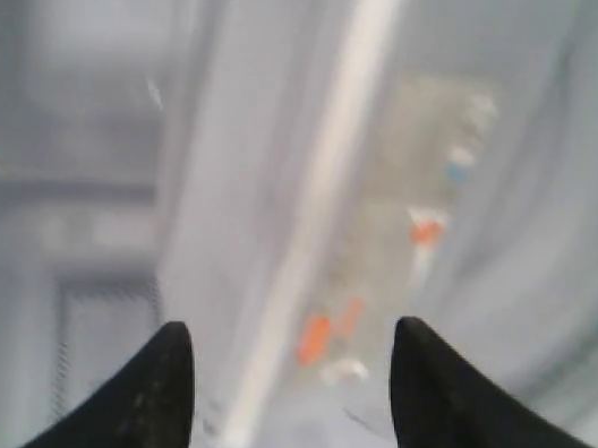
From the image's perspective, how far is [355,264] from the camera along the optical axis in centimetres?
15.3

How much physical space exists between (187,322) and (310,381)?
0.168ft

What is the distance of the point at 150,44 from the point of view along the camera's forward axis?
12.30 inches

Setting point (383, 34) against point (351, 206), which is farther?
point (351, 206)

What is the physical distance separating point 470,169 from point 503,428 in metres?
0.085

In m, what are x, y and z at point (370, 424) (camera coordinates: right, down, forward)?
(0.028, 0.077, 0.218)

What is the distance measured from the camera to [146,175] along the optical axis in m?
0.357

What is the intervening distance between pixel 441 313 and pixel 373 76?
3.52 inches

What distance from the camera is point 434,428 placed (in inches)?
3.62

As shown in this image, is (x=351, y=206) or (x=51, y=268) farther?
(x=51, y=268)

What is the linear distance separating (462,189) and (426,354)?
6.6 centimetres

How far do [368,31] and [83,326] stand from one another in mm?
259

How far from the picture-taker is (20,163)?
33.4 cm

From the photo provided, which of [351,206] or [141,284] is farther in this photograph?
[141,284]

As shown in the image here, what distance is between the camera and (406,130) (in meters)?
0.132

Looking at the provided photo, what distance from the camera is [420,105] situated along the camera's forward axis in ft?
0.423

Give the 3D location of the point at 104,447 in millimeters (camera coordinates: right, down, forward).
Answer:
(-25, 28, 72)

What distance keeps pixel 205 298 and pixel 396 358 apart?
0.086 meters

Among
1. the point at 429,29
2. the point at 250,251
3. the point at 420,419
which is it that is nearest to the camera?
the point at 420,419

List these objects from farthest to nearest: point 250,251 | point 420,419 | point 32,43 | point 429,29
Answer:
point 32,43, point 250,251, point 429,29, point 420,419

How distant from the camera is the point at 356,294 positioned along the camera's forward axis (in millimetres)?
161

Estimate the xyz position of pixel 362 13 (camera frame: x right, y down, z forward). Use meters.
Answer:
(0.012, -0.041, 0.109)

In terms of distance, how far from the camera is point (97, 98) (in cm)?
32.4
